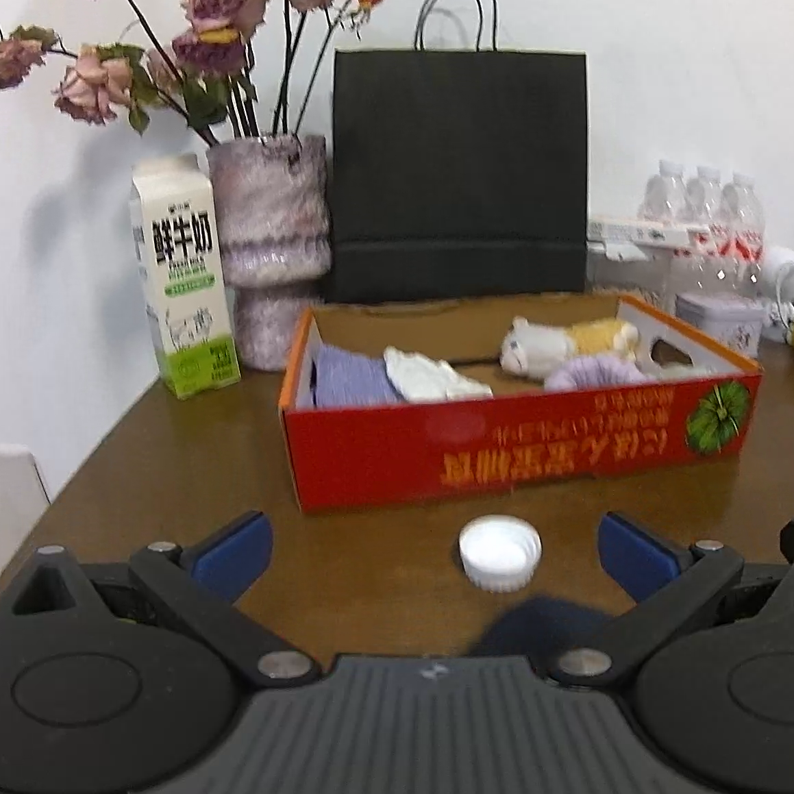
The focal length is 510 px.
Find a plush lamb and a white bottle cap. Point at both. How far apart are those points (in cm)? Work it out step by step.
Plush lamb: at (566, 341), depth: about 44.0 cm
White bottle cap: at (499, 553), depth: about 24.1 cm
Offset in the image plane: about 14.9 cm
Depth offset = 44.0 - 24.1 = 19.9 cm
Distance = sqrt(offset in the image plane^2 + depth offset^2) = sqrt(14.9^2 + 19.9^2) = 24.9 cm
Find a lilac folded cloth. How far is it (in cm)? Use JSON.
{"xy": [350, 379], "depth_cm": 36.3}
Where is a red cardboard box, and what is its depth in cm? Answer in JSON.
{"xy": [507, 440], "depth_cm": 29.4}
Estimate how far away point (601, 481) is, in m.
0.322
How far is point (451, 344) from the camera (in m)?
0.505
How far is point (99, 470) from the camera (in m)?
0.337
